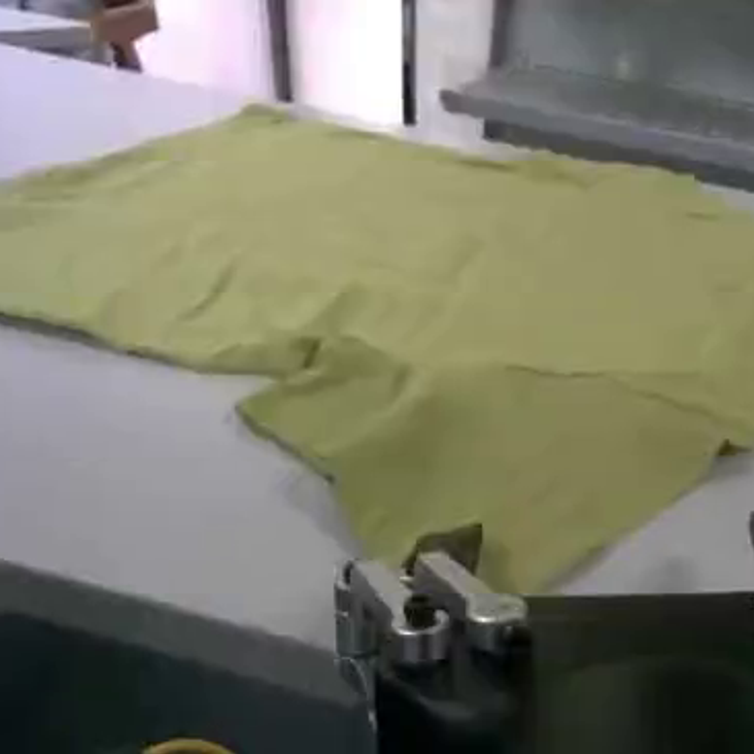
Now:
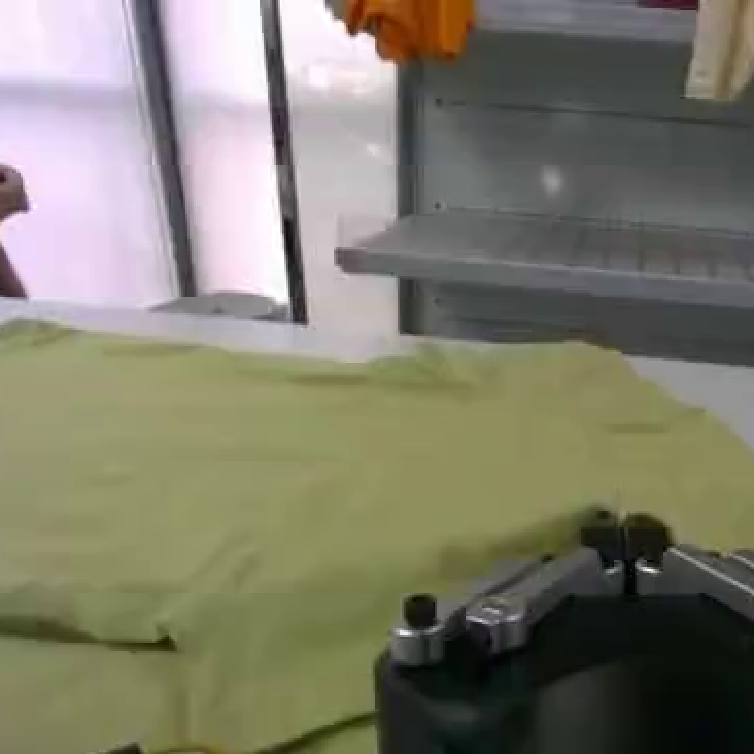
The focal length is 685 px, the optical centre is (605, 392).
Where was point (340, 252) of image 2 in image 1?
[445, 93]
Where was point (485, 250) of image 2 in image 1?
[571, 105]
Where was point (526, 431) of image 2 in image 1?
[626, 213]
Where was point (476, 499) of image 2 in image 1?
[599, 240]
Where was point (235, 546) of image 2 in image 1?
[461, 241]
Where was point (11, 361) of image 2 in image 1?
[266, 133]
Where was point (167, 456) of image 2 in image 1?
[398, 196]
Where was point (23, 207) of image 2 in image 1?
[156, 27]
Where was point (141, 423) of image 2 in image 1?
[372, 178]
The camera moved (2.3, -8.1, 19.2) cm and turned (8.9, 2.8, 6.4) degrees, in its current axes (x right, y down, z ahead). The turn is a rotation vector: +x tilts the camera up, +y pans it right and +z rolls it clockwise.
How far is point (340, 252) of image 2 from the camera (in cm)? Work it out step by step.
In image 1: (445, 93)
Lens distortion: small
Without the rotation = (445, 93) rotated by (-8.9, -2.8, -6.4) degrees = (393, 230)
Shift in x = 393 − 340 = 53 px
Pixels from centre = 393 − 605 = -212 px
Depth = (focal length × move right − pixels from centre × move ahead) / shift = (685 × 2.3 − (-212) × 19.2) / 53 = (1575.5 − (-4070.4)) / 53 = 5645.9 / 53 = 106.5 cm
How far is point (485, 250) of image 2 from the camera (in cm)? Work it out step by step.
In image 1: (571, 105)
Lens distortion: small
Without the rotation = (571, 105) rotated by (-8.9, -2.8, -6.4) degrees = (515, 229)
Shift in x = 515 − 485 = 30 px
Pixels from centre = 515 − 605 = -90 px
Depth = (focal length × move right − pixels from centre × move ahead) / shift = (685 × 2.3 − (-90) × 19.2) / 30 = (1575.5 − (-1728)) / 30 = 3303.5 / 30 = 110.1 cm
